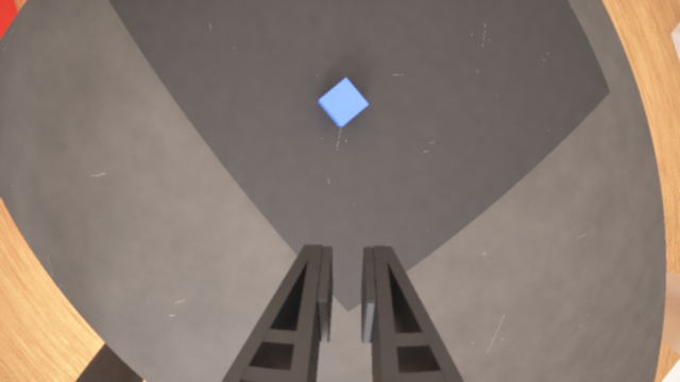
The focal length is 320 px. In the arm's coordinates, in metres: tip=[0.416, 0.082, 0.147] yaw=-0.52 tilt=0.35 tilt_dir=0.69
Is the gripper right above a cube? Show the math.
Cube: pixel (342, 102)
Where the gripper would land: (320, 168)
Gap right in the picture ≈ 0.015 m
Gap up in the picture ≈ 0.055 m
Picture right, in the arm's axes = (cos(yaw), sin(yaw)) = (cos(-0.52), sin(-0.52)) = (0.868, -0.497)
Picture up, in the arm's axes = (-sin(yaw), cos(yaw)) = (0.497, 0.868)
Move = gap right * picture right + gap up * picture up = 0.015 * (0.868, -0.497) + 0.055 * (0.497, 0.868) = (0.040, 0.040) m
New position = tip + move = (0.416, 0.082) + (0.040, 0.040) = (0.456, 0.122) m
Distance to move = sqrt(0.040^2 + 0.040^2) = 0.057 m
Lined up (within 0.02 m)? 0.057 >= 0.02, so no
